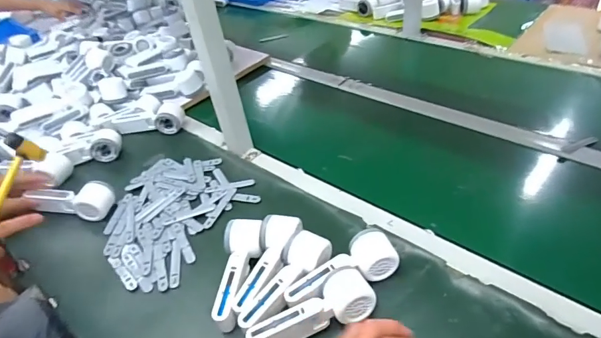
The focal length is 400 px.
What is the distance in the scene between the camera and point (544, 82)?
3.377 feet

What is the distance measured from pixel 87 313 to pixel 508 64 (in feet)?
3.613

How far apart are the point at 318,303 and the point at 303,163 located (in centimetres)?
64.1

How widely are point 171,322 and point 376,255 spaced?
30.4 cm

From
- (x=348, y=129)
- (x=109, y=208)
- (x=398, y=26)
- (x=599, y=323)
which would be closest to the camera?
(x=599, y=323)

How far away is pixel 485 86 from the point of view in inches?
42.97

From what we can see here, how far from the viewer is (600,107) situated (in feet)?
3.230

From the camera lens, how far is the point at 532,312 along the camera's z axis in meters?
0.499

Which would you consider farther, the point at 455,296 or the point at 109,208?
the point at 109,208

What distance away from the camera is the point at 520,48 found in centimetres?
108.7

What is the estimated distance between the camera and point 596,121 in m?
0.997

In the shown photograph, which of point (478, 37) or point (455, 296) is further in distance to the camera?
point (478, 37)

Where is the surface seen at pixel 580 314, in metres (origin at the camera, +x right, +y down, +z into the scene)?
(0.356, 0.185, 0.500)

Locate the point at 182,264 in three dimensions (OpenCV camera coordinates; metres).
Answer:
(-0.189, 0.154, 0.654)

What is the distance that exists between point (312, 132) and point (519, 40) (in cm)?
64.5

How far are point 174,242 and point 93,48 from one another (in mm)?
690

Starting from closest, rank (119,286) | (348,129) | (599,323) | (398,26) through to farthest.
(599,323) → (119,286) → (348,129) → (398,26)

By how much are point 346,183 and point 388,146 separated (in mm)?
158

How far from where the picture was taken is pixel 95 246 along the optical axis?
0.705 meters

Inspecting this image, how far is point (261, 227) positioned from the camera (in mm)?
623

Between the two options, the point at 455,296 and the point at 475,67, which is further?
the point at 475,67

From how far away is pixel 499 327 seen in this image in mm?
499

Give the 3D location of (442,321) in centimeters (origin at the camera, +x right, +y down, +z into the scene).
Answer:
(18.7, 20.0, 52.1)
